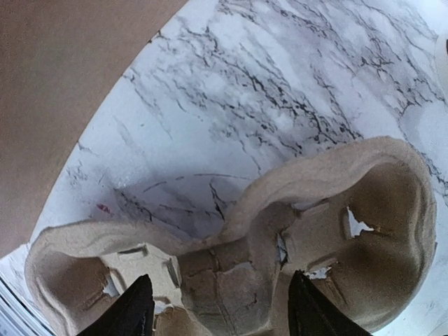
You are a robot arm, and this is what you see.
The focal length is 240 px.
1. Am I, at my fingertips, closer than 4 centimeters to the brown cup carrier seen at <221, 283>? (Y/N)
Y
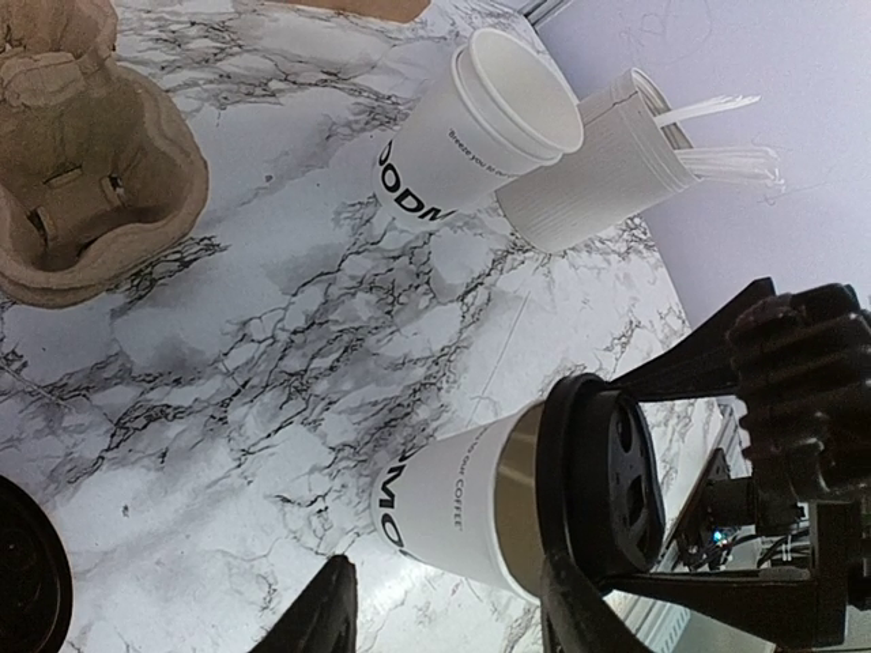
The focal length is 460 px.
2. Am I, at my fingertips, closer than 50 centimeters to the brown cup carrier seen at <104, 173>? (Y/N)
Y
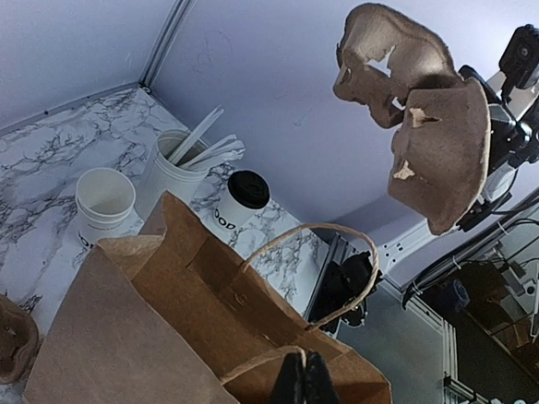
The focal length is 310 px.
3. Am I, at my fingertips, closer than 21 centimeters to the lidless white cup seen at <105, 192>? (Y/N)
N
